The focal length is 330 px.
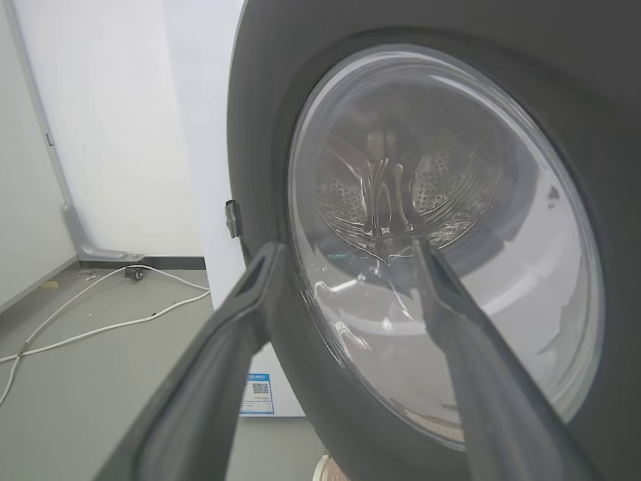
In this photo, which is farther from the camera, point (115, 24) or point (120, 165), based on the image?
point (120, 165)

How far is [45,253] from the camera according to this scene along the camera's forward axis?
1.068 m

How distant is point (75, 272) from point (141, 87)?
714 millimetres

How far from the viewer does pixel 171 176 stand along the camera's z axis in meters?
1.073

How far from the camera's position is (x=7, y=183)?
934 mm

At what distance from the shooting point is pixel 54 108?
100.7 centimetres

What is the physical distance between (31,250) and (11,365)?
0.336m

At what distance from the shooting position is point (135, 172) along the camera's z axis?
3.538 feet

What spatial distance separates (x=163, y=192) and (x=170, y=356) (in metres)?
0.525

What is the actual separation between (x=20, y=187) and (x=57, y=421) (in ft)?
2.165

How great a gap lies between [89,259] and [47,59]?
2.058 ft

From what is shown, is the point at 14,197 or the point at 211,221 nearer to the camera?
the point at 211,221

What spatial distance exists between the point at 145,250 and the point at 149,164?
31.9 cm

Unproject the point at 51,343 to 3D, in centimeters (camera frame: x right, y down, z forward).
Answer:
(-70.8, 27.1, 92.1)

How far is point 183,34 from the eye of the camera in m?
0.375

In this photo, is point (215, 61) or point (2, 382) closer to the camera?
point (215, 61)

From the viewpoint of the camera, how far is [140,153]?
1049mm

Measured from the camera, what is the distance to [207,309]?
39.99 inches

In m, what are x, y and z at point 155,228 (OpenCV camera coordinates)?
(-0.557, -0.040, 1.169)

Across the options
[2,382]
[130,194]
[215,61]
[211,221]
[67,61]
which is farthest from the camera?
[130,194]

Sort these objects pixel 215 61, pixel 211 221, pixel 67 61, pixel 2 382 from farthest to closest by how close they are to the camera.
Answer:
pixel 67 61, pixel 2 382, pixel 211 221, pixel 215 61

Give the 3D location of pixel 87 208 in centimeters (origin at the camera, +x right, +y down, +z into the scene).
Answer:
(-77.0, -10.6, 114.9)

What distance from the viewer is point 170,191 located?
3.603 ft
